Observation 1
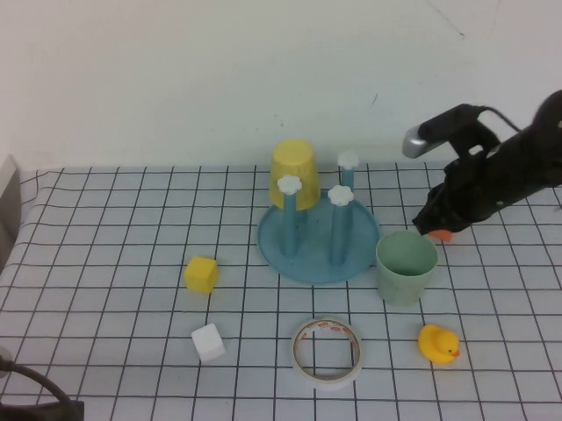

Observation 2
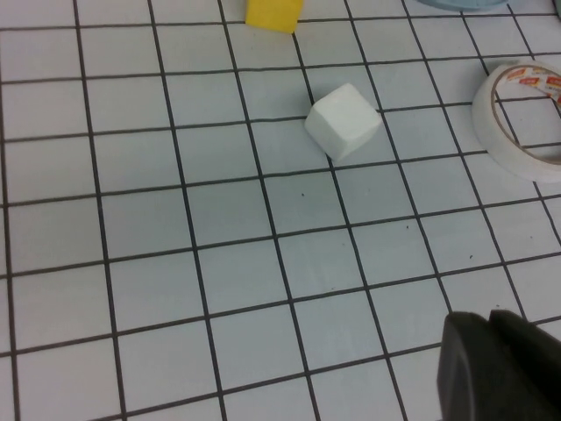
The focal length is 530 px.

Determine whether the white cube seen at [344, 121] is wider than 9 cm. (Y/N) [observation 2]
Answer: N
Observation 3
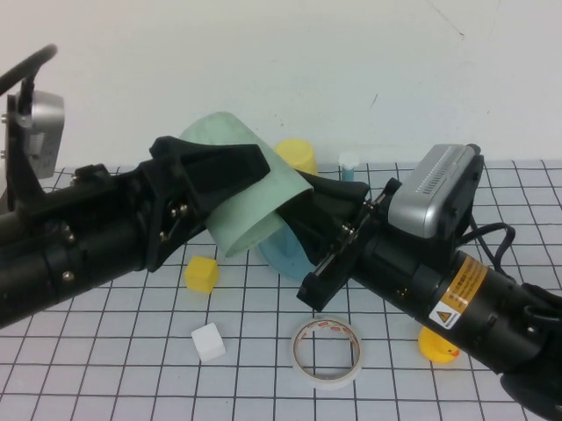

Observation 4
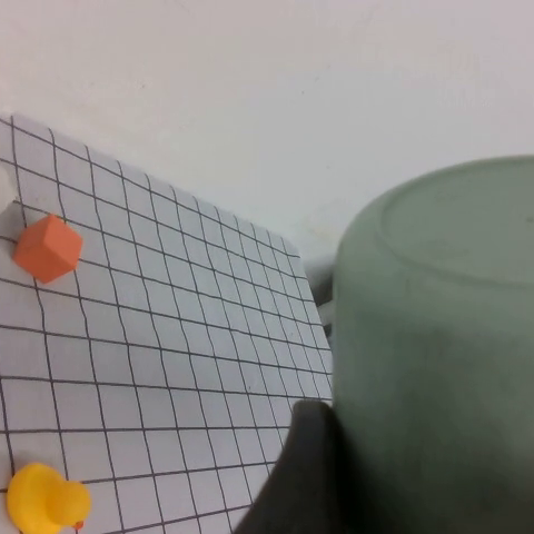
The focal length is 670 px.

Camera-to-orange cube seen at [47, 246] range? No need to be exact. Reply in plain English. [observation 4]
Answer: About 43 cm from the camera.
